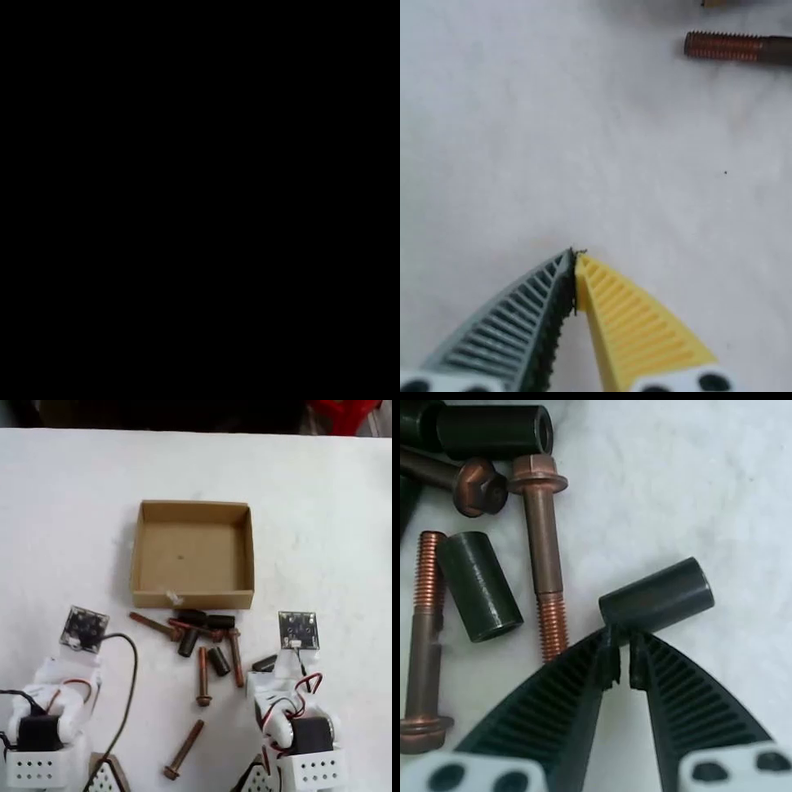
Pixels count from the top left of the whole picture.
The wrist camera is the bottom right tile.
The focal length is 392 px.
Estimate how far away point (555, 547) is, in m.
0.130
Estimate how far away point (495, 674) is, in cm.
13.5
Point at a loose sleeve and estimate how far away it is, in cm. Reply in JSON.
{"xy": [656, 597], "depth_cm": 12.0}
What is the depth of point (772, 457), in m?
0.133
